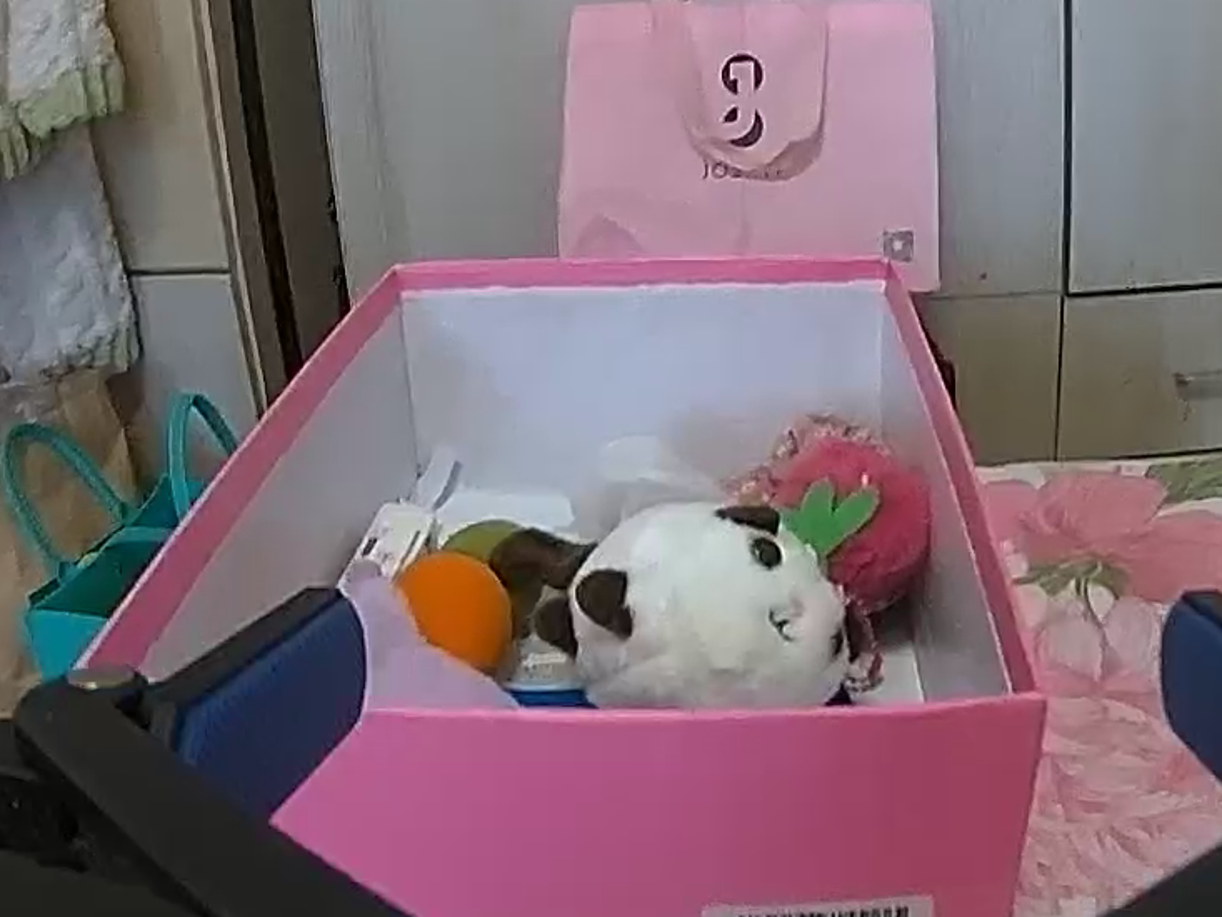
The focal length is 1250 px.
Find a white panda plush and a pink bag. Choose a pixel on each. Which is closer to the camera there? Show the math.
White panda plush: at (702, 609), depth ≈ 32.3 cm
Pink bag: at (777, 120), depth ≈ 103.4 cm
Depths: 32.3 < 103.4
Closer to the camera: white panda plush
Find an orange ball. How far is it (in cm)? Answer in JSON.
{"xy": [452, 594], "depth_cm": 36.2}
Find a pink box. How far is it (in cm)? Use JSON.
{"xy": [507, 827], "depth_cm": 23.6}
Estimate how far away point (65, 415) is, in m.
1.162
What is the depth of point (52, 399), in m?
1.153
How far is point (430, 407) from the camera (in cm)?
51.6
